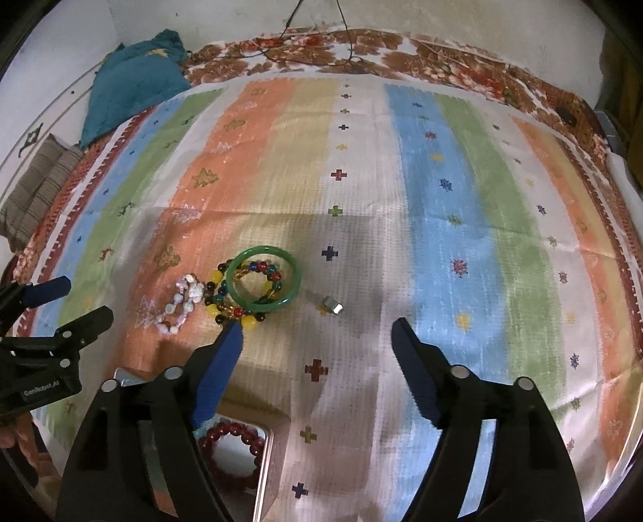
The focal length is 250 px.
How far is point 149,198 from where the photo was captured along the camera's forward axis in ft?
1.000

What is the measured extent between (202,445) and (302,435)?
0.314ft

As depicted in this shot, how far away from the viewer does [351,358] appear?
7.84 inches

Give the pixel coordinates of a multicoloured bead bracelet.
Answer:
(237,295)

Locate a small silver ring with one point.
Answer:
(331, 304)

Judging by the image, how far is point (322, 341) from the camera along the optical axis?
0.208 meters

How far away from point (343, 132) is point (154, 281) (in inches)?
13.14

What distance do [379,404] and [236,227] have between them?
236 millimetres

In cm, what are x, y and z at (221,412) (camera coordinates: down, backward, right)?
(9.9, -13.1, -6.6)

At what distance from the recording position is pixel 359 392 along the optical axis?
0.183 metres

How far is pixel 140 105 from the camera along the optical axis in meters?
0.461

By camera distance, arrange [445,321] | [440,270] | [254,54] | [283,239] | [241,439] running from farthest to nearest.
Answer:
1. [254,54]
2. [283,239]
3. [440,270]
4. [445,321]
5. [241,439]

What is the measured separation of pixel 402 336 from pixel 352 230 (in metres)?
0.168

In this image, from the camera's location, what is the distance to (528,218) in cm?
25.9

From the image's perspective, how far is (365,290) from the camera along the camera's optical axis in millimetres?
228

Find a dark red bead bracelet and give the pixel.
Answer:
[234, 437]

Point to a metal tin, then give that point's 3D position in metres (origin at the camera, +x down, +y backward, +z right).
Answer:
(266,453), at (0.117, -0.115, -0.034)

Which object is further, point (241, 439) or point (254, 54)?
point (254, 54)

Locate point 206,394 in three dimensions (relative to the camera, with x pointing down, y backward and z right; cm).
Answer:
(4.6, -7.1, -4.0)

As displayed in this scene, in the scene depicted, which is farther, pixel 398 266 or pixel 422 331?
pixel 398 266

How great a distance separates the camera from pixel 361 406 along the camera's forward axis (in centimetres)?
17.6

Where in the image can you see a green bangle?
(264, 282)

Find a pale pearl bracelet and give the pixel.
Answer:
(181,304)
